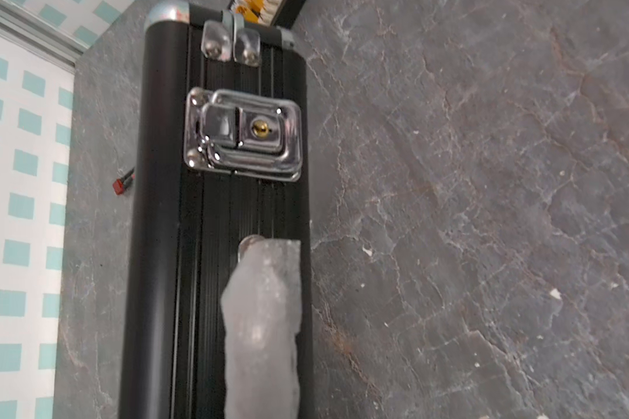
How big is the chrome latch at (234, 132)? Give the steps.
Real size: about 4.0 cm
Opposite edges: (185, 126), (301, 141)
Size in the image = sqrt((301 - 185)^2 + (141 - 126)^2) = 117 px
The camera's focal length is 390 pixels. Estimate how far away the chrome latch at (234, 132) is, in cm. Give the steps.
Distance = focal length * real size / size in the image = 390 * 4.0 / 117 = 13.3 cm
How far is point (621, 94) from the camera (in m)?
0.181
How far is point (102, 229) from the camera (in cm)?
45.0
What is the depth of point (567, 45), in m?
0.198
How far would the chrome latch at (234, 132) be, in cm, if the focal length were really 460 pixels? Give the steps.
Distance = focal length * real size / size in the image = 460 * 4.0 / 117 = 15.7 cm
